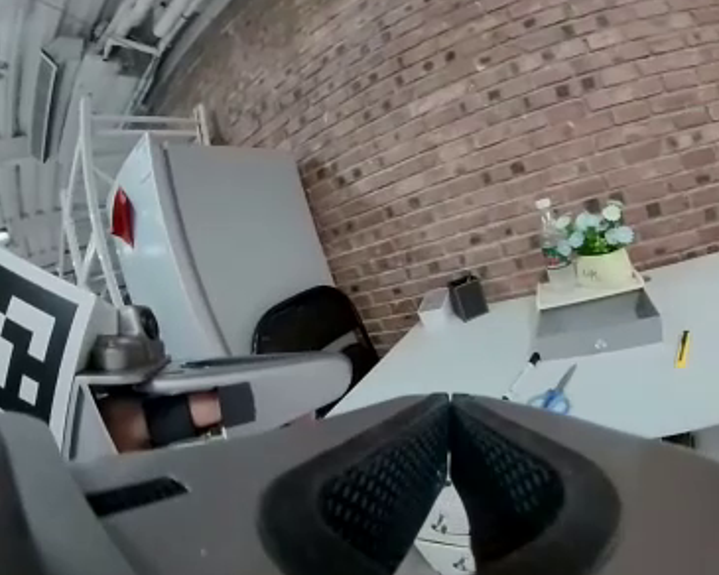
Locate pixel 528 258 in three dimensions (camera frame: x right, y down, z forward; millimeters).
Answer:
(518, -82, 814)

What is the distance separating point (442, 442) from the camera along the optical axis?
0.338 feet

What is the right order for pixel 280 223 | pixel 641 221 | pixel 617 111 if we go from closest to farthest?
pixel 617 111, pixel 641 221, pixel 280 223

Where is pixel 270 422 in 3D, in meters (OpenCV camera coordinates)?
(-0.046, 0.066, 0.149)

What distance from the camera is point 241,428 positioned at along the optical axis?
0.14 metres

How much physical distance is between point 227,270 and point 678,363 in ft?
3.41

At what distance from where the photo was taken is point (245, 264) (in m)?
0.91

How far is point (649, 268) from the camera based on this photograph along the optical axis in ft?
1.97

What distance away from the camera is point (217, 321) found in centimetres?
80.8

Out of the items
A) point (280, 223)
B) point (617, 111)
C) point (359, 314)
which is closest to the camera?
point (617, 111)

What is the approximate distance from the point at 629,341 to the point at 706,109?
2.433 ft

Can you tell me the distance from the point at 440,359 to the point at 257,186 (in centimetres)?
78.9

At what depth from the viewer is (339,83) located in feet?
3.27

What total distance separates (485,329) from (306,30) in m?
1.33

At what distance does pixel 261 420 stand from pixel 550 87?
0.97 m

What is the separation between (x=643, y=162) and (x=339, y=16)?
1197 mm

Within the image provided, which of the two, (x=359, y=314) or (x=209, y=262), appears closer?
(x=209, y=262)

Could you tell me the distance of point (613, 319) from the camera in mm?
484

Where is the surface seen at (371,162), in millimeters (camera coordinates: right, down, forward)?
(27, -446, 1026)

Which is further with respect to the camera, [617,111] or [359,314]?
[359,314]

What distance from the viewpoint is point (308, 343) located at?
978mm

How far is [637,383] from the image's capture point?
12.56 inches

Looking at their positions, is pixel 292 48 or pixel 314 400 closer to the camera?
pixel 314 400
